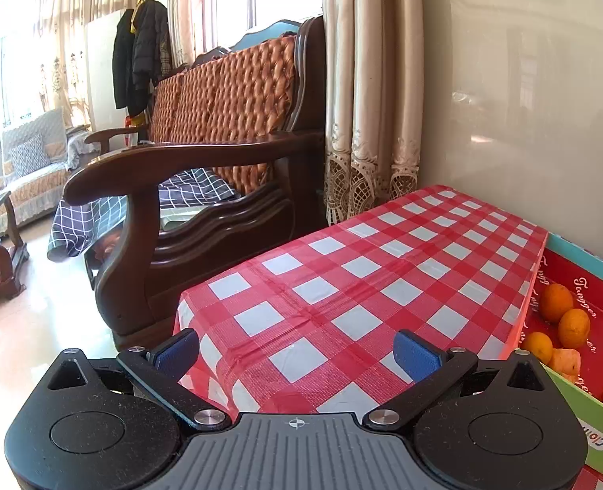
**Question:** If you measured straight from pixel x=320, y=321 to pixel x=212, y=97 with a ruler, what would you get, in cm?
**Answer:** around 104.0 cm

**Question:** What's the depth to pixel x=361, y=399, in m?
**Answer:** around 0.177 m

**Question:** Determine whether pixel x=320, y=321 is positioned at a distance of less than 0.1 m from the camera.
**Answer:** nope

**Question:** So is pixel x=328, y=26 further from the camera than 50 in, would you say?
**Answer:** nope

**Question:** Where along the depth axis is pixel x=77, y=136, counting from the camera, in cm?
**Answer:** around 168.3 cm

